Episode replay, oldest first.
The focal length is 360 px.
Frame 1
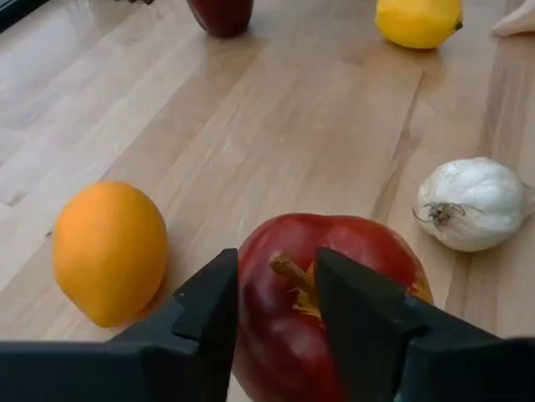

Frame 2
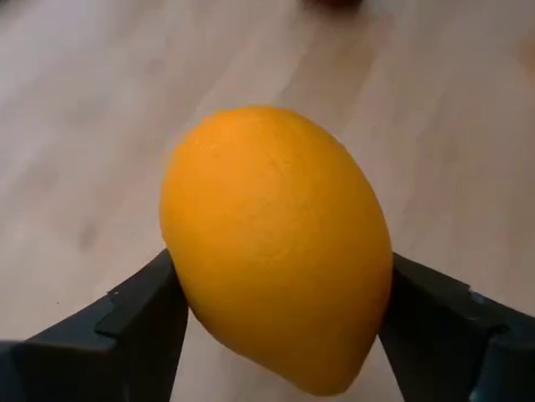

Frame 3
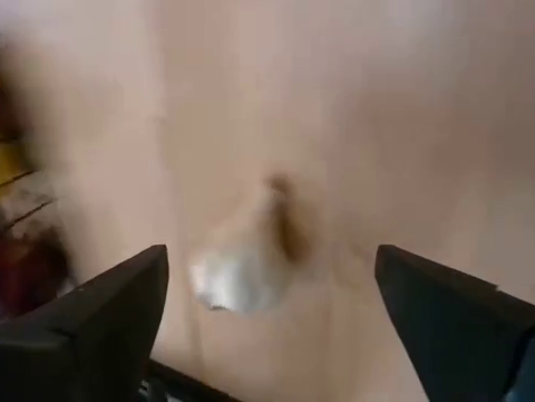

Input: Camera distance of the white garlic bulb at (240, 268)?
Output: about 16.5 cm
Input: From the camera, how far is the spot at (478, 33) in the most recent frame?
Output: about 12.3 cm
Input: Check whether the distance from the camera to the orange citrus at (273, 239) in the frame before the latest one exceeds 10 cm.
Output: nope
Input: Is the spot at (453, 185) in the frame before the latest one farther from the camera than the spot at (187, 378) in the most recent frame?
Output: nope
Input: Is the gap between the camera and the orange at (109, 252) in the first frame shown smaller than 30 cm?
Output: yep
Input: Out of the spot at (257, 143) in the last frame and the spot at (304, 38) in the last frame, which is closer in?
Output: the spot at (304, 38) in the last frame
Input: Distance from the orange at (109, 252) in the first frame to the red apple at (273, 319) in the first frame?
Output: about 9.5 cm
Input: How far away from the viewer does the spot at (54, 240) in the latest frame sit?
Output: about 29.4 cm
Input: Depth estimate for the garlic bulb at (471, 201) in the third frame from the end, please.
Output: about 17.0 cm
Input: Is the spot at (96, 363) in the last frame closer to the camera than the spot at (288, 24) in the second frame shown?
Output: yep
